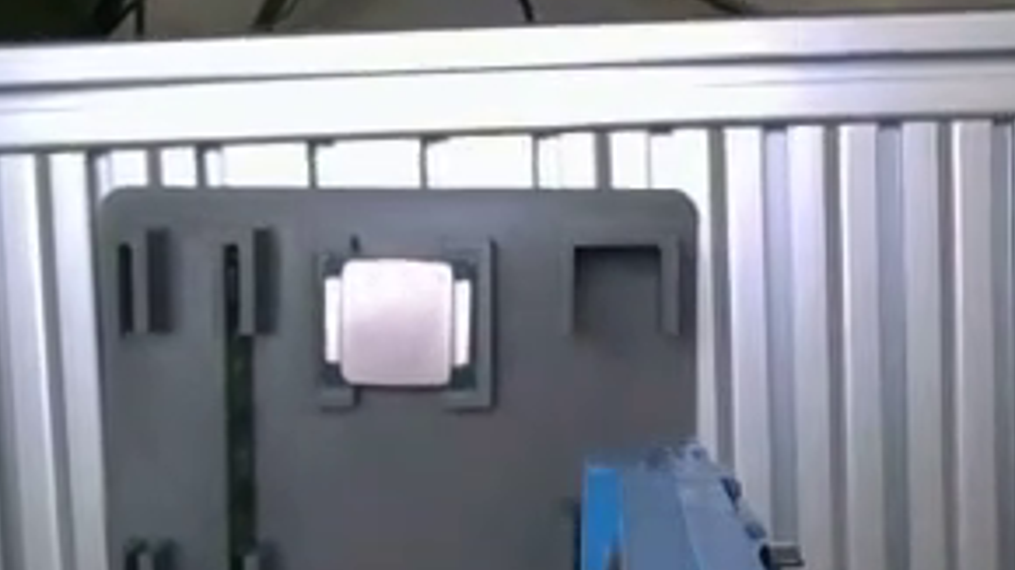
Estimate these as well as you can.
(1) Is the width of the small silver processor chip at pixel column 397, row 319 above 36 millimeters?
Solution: yes
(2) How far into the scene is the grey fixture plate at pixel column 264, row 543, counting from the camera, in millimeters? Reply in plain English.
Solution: The camera sees the grey fixture plate at pixel column 264, row 543 at a depth of 483 millimeters.
